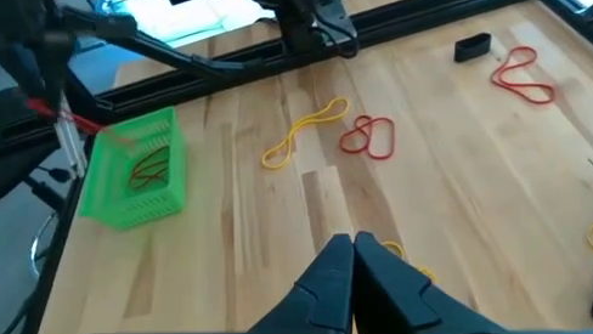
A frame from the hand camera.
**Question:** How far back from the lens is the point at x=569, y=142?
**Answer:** 40.8cm

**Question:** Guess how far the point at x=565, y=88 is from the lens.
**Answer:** 45.8cm

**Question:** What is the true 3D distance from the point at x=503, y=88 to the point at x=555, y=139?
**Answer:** 10.1cm

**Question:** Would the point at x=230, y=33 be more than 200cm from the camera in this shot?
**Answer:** nope

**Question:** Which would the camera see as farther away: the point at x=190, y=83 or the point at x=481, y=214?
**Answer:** the point at x=190, y=83

